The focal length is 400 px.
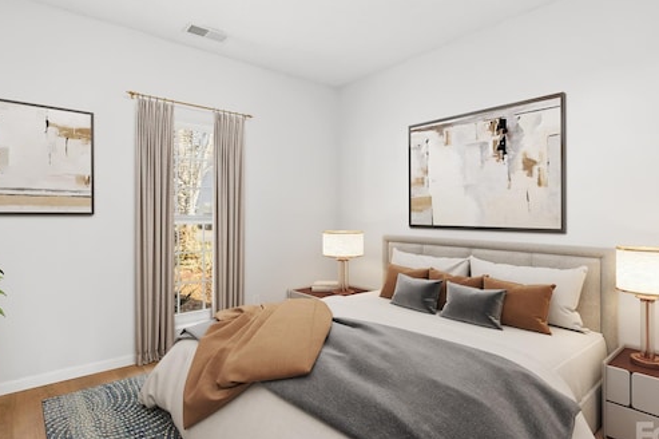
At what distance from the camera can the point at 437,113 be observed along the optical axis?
3.77 m

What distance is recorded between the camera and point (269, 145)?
4351mm

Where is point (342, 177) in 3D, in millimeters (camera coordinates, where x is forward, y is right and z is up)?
(4855, 169, 510)

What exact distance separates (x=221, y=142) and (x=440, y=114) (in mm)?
2118

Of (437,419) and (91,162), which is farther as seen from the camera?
(91,162)

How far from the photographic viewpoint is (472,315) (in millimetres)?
2648

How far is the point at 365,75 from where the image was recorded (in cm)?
452

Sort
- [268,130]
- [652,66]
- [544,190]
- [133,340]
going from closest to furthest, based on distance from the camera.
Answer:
[652,66], [544,190], [133,340], [268,130]

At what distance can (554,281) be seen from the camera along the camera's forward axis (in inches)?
105

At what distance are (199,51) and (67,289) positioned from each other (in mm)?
2367

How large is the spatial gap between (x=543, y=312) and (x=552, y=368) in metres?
0.50

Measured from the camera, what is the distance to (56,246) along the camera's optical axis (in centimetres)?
318

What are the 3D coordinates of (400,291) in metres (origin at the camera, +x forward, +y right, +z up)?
(3.22, 0.57, -0.57)

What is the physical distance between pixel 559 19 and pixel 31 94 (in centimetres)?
393

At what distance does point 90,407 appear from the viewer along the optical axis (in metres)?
2.75

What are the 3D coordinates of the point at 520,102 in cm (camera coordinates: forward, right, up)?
(311, 151, 92)

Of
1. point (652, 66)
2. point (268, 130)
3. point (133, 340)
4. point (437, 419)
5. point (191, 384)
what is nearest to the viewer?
point (437, 419)

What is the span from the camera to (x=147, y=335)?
3547mm

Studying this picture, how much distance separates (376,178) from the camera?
14.5ft

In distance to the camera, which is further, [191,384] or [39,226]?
[39,226]

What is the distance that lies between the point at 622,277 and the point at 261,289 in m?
3.17

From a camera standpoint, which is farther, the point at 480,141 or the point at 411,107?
the point at 411,107

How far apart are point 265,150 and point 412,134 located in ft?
5.08
